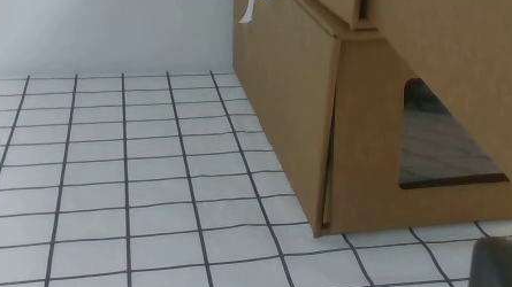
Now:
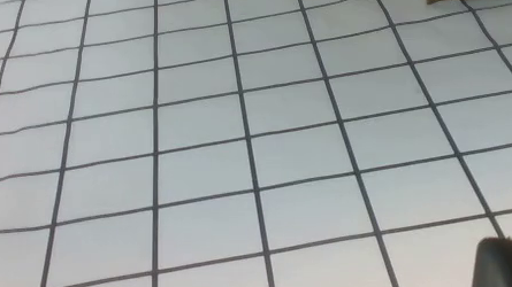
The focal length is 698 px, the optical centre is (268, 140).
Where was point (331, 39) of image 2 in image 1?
[224, 263]
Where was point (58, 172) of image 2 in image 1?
out of view
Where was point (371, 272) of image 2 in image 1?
out of view
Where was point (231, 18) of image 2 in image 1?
[130, 233]
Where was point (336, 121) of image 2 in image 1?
out of view
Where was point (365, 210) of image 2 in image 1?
out of view
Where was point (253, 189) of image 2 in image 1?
out of view
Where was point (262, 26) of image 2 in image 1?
[160, 244]
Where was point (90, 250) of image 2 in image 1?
out of view
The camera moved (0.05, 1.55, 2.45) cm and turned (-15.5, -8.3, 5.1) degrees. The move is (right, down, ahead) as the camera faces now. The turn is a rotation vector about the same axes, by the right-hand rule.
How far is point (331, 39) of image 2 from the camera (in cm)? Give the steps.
Match in image 1: (224, 263)
Lens distortion: small
With the camera's turn undone = (224, 263) rotated by (15.5, 8.3, -5.1) degrees = (328, 72)
Disparity in y = 72 − 39 = 33 px
Pixels from centre = 72 − 140 = -68 px
Depth = (focal length × move down − pixels from centre × move ahead) ÷ disparity = (698 × 1.55 − (-68) × 2.45) ÷ 33 = (1081.9 − (-166.6)) ÷ 33 = 1248.5 ÷ 33 = 37.8 cm
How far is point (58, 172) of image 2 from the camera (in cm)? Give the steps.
Match in image 1: out of view, so can't triangulate
Estimated depth ≈ 31.7 cm
